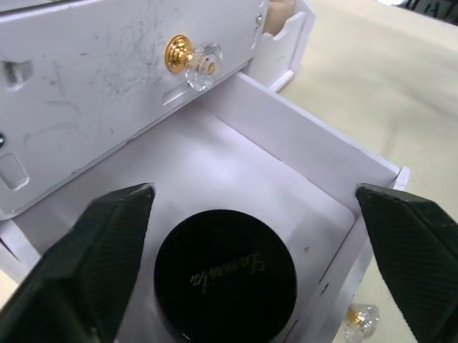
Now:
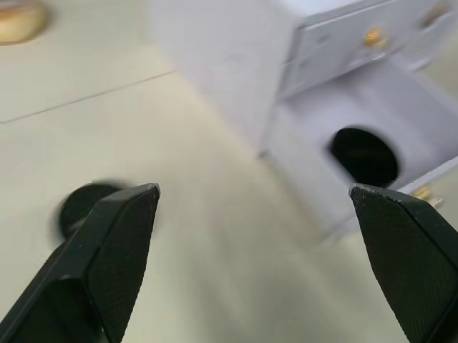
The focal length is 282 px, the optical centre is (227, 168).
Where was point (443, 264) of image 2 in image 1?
on the gripper
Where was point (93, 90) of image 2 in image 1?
out of view
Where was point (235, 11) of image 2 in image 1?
out of view
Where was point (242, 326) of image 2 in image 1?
out of view
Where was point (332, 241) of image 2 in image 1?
out of view
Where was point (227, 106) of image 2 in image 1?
out of view
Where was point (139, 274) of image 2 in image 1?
on the gripper
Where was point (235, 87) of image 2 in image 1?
out of view
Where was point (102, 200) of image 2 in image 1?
on the gripper
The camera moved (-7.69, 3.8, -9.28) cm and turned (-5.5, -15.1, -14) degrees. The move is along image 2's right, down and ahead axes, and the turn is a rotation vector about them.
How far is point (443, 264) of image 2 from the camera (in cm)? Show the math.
Match in image 1: it moves with the camera, so can't triangulate
Depth by eye ≈ 5.8 cm
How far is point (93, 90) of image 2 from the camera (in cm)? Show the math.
Match in image 1: out of view, so can't triangulate
Depth by eye ≈ 27.7 cm
